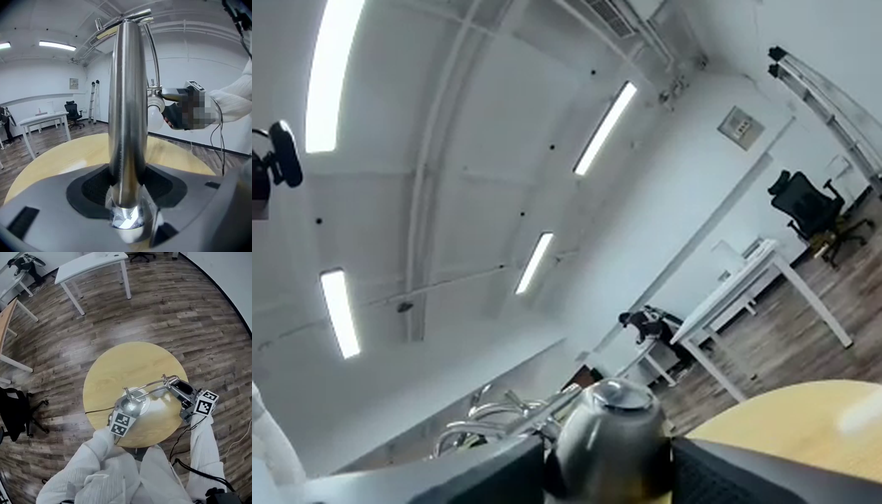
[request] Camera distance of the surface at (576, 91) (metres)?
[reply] 3.19 m
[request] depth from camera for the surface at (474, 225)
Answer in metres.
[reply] 3.68 m
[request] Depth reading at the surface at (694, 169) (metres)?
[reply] 3.76 m
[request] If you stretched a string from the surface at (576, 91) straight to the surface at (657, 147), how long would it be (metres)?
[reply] 1.68 m
